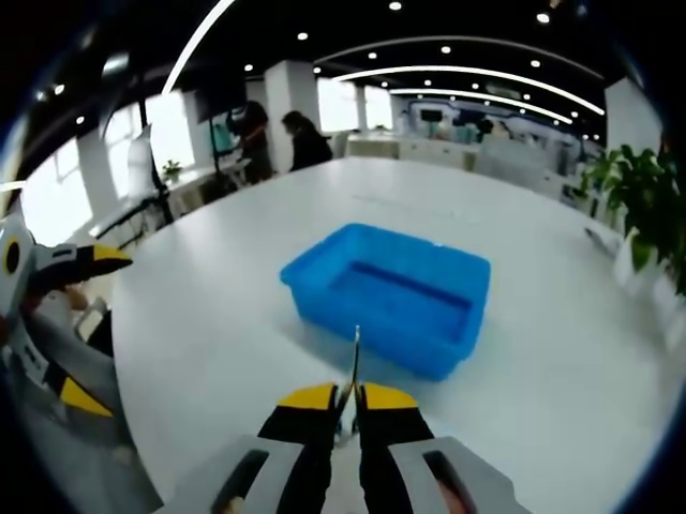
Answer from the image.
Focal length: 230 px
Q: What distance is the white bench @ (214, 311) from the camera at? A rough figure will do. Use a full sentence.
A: From the lens, the white bench @ (214, 311) is about 238 mm away.
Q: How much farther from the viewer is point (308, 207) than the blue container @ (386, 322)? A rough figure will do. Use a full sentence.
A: The additional distance from the camera to point (308, 207), beyond the blue container @ (386, 322), is 338 mm.
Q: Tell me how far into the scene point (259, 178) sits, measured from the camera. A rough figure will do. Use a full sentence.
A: The camera sees point (259, 178) at a depth of 2325 mm.
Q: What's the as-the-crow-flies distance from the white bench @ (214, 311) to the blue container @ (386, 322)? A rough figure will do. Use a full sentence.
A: The white bench @ (214, 311) and the blue container @ (386, 322) are 205 mm apart.
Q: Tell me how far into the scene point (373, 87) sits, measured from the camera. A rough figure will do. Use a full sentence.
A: Point (373, 87) has a depth from the camera of 4477 mm.
